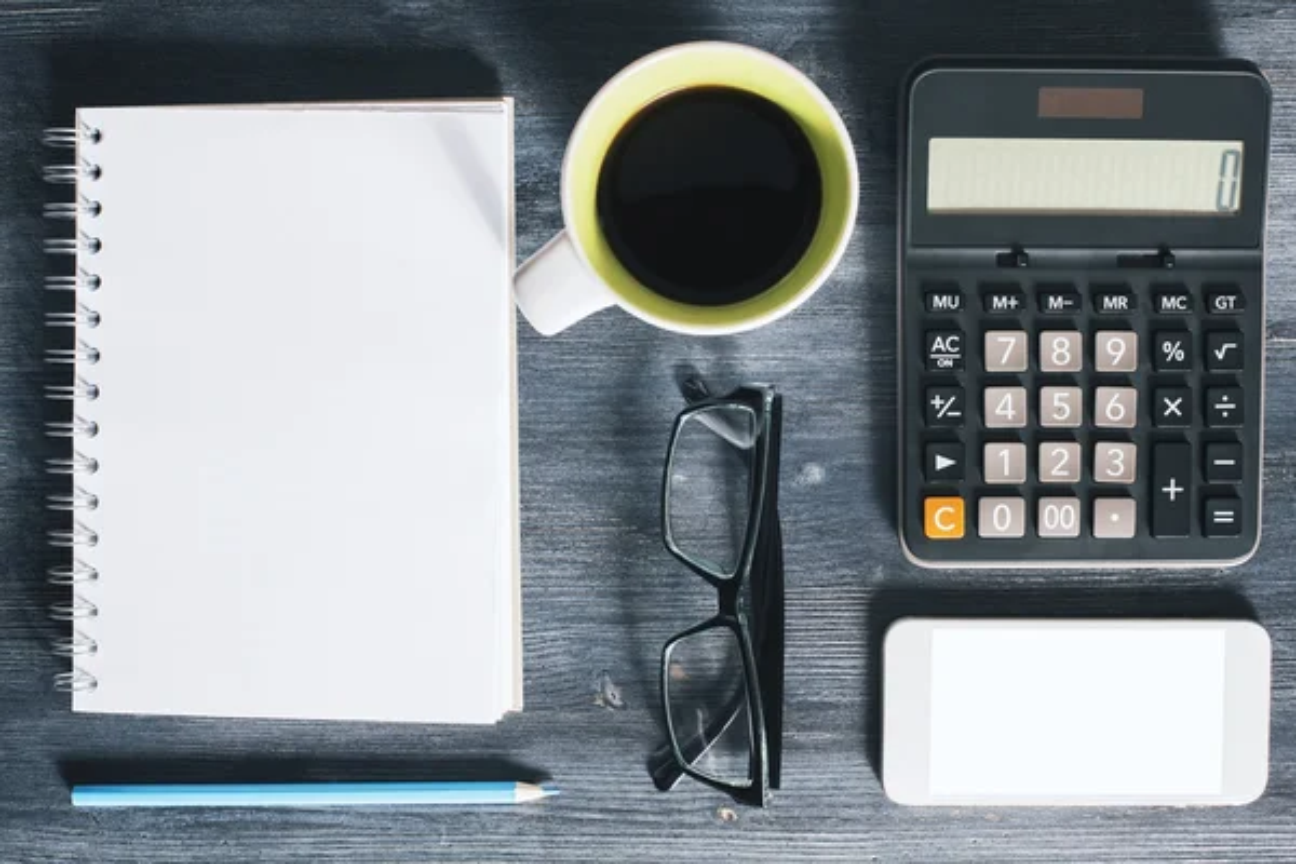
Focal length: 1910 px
the spiral notebook depth (cm): 68
distance between the calculator at pixel (1081,312) and the blue pencil at pixel (309,795) (cm): 32
depth of the white smartphone (cm): 68
the calculator distance from viewpoint (cm): 66
viewer distance to the blue pencil (cm): 69
viewer distance to the eyeglasses (cm): 68
